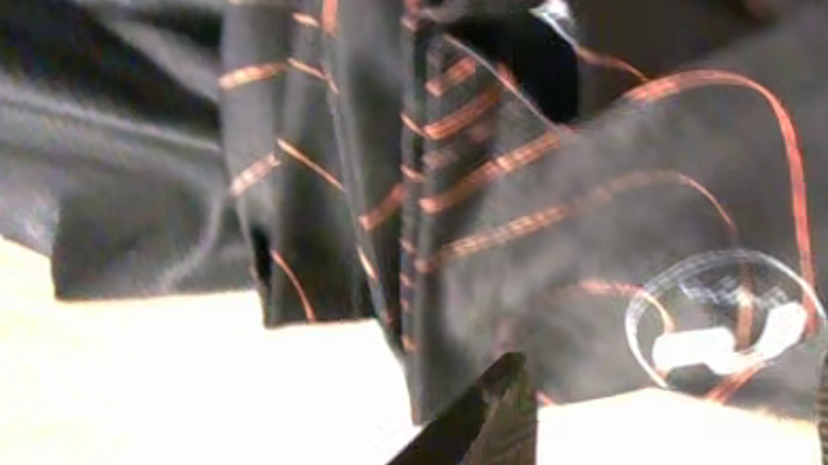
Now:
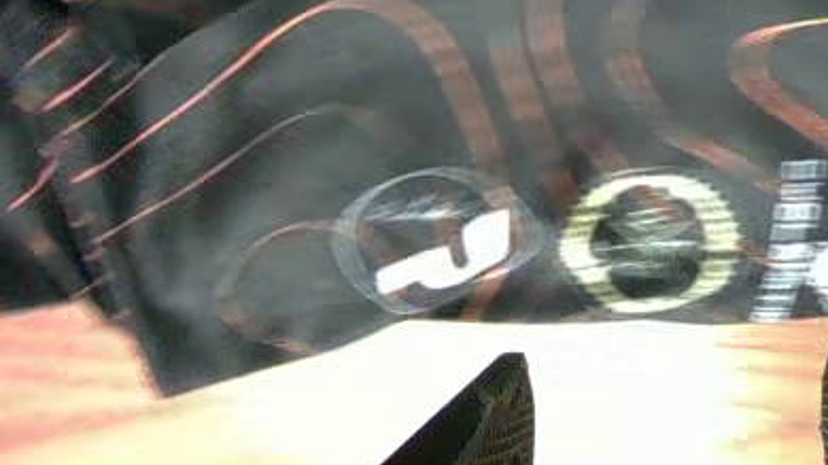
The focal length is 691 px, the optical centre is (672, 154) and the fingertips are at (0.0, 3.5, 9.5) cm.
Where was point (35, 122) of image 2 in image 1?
[411, 138]
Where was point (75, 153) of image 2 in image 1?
[428, 178]
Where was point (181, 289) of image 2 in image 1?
[471, 327]
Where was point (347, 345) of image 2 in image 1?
[588, 400]
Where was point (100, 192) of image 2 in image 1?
[433, 219]
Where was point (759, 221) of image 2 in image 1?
out of view
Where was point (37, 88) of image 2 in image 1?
[415, 110]
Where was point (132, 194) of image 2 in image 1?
[461, 226]
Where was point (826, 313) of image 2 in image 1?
out of view
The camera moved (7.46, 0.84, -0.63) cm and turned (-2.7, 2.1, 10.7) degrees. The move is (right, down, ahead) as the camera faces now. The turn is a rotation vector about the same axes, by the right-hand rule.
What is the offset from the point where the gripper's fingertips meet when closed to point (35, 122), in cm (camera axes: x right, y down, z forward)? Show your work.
In image 1: (411, 138)
Lens distortion: small
Corrected for the turn = (411, 138) rotated by (2.7, -2.1, -10.7) degrees = (380, 157)
Shift in x = 380 - 35 = 345 px
Pixels from centre = 380 - 672 = -292 px
Depth = (focal length * move right - pixels from centre * move ahead) / shift = (691 * 7.46 - (-292) * (-0.63)) / 345 = (5154.86 - 183.96) / 345 = 4970.9 / 345 = 14.4 cm
Right of the camera ≈ -13.5 cm
Down from the camera ≈ -0.7 cm
Offset = (right, down, depth) - fingertips = (-13.5, -0.7, 14.4) - (0.0, 3.5, 9.5) = (-13.5, -4.2, 4.9) cm
Between the fingers? no
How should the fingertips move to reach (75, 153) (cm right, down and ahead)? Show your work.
In image 1: (428, 178)
Lens distortion: small
Corrected for the turn = (428, 178) rotated by (2.7, -2.1, -10.7) degrees = (406, 193)
Shift in x = 406 - 75 = 331 px
Pixels from centre = 406 - 672 = -266 px
Depth = (focal length * move right - pixels from centre * move ahead) / shift = (691 * 7.46 - (-266) * (-0.63)) / 331 = (5154.86 - 167.58) / 331 = 4987.28 / 331 = 15.1 cm
Right of the camera = (x - centre x) * depth / focal length = (75 - 672) * 15.1 / 691 = -13.0 cm
Down from the camera = (y - centre y) * depth / focal length = (153 - 154) * 15.1 / 691 = 0.0 cm
Offset = (right, down, depth) - fingertips = (-13.0, 0.0, 15.1) - (0.0, 3.5, 9.5) = (-13.0, -3.5, 5.6) cm
Between the fingers? no
